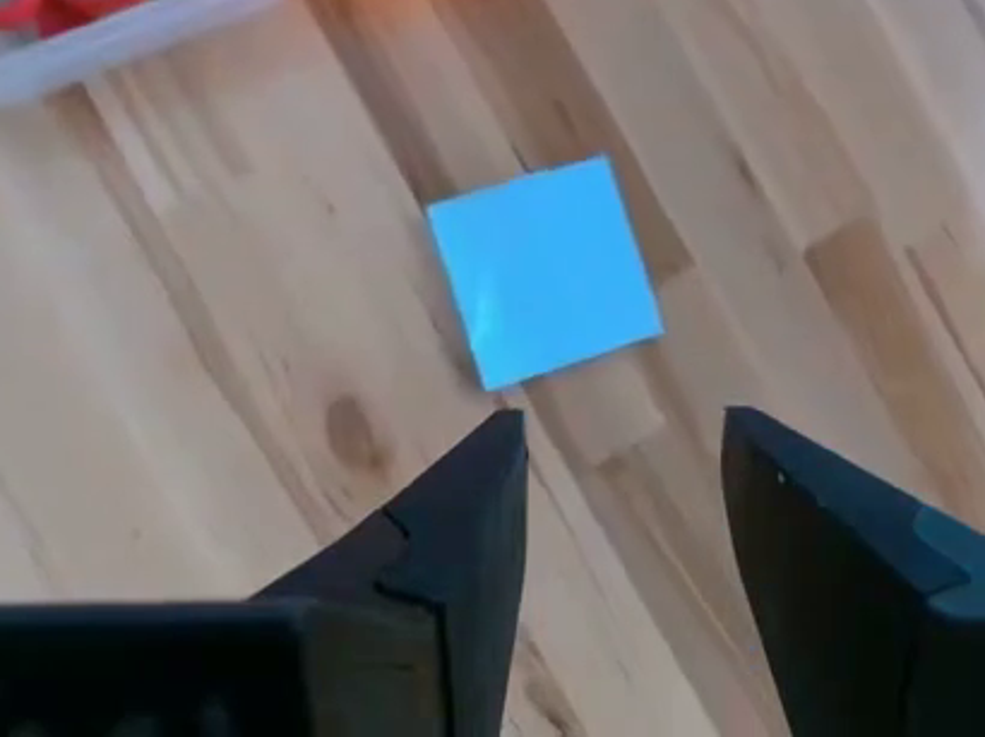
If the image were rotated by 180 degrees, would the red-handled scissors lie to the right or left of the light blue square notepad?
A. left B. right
B
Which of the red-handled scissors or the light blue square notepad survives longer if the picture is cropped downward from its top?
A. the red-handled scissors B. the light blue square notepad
B
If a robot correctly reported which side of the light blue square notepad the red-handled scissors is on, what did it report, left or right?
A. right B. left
B
